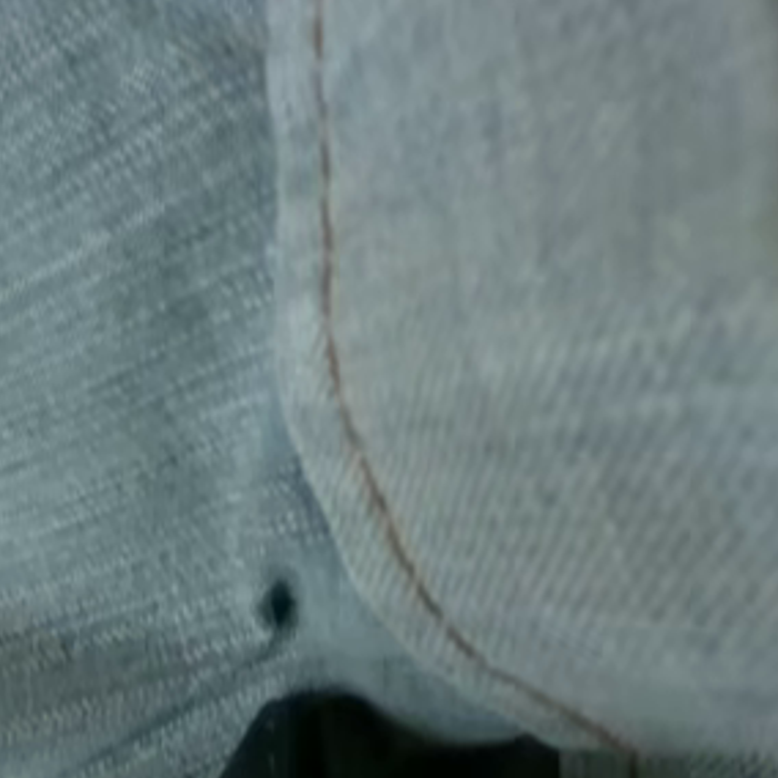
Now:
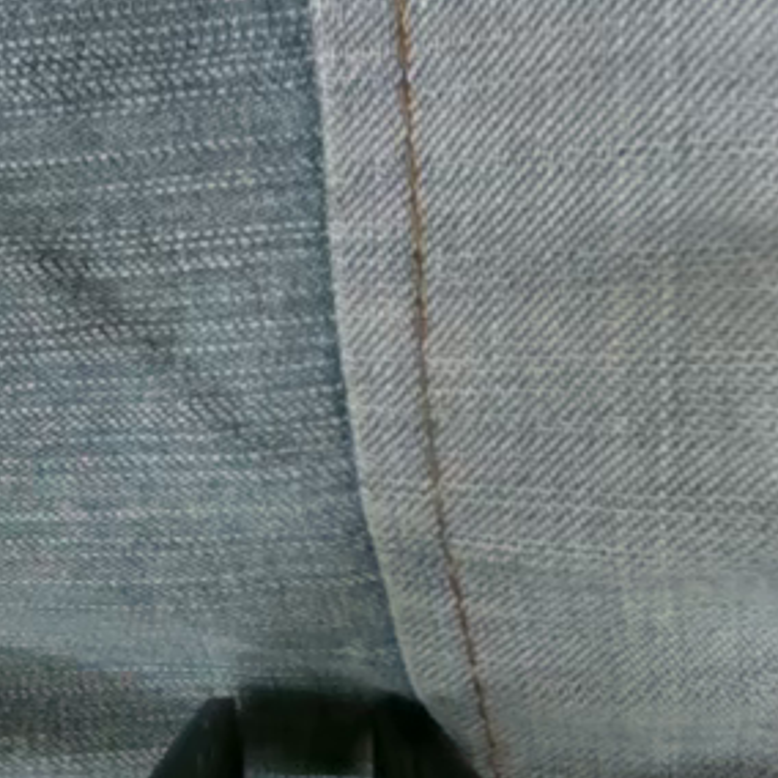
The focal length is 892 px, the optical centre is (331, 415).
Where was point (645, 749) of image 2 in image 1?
out of view
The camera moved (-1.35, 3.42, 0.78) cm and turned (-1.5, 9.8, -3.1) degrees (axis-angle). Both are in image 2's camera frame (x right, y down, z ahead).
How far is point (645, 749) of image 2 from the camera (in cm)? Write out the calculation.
Match in image 1: out of view, so can't triangulate
Estimated depth ≈ 9.2 cm
